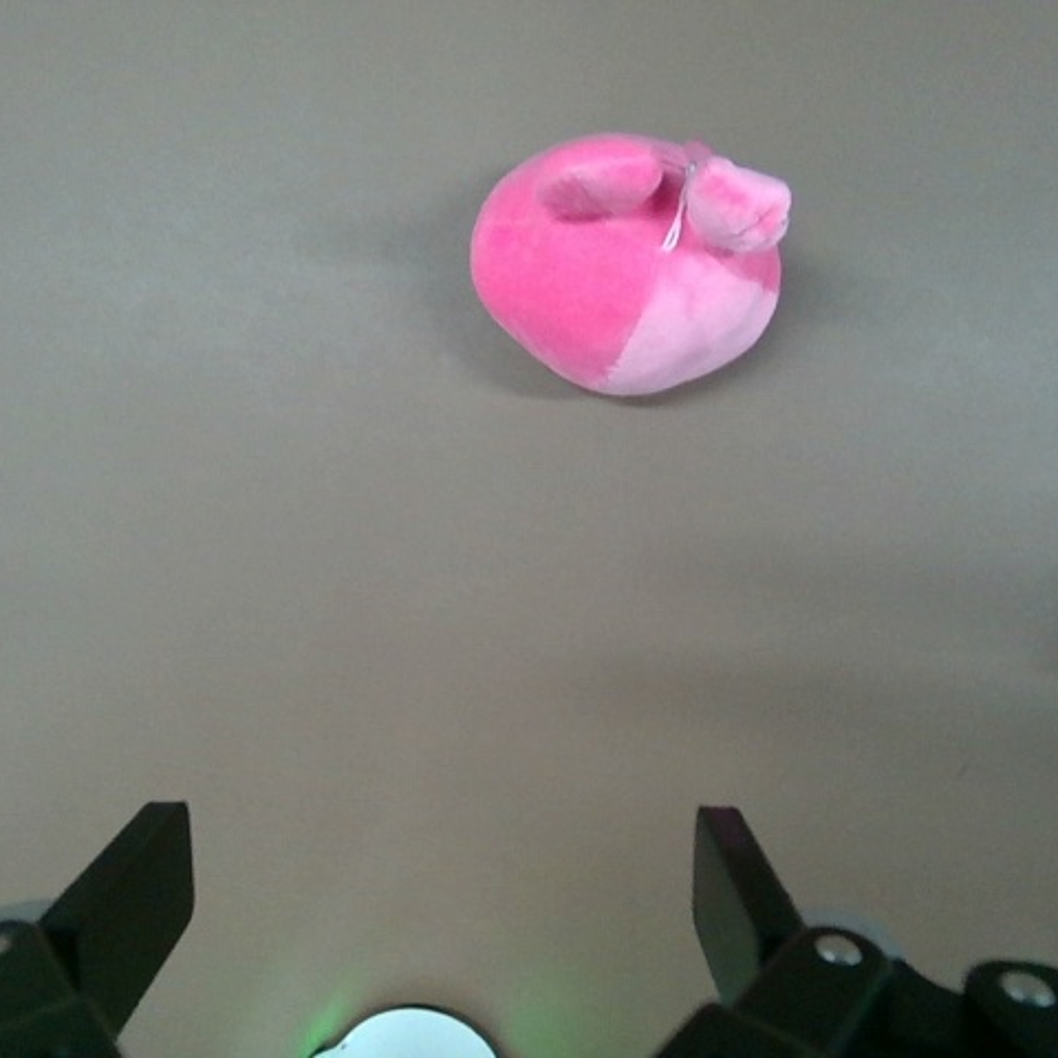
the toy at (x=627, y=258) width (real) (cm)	17.7
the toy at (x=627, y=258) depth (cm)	43.8
